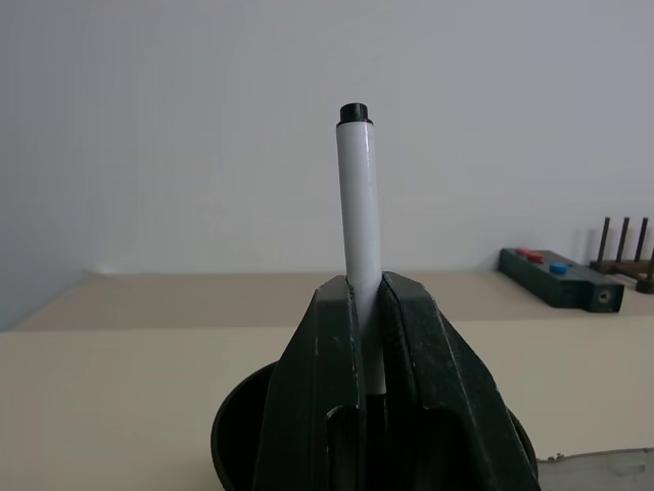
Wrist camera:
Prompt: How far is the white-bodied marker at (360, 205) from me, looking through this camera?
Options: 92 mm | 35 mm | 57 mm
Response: 92 mm

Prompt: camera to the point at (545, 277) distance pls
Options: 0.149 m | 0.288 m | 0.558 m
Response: 0.558 m

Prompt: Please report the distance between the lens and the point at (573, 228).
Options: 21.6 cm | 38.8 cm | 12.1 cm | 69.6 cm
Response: 69.6 cm

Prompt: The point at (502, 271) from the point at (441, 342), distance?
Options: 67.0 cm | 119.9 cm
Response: 67.0 cm

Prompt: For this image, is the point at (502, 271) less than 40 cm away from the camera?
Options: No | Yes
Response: No

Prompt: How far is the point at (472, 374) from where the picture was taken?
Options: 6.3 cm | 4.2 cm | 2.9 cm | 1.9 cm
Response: 6.3 cm

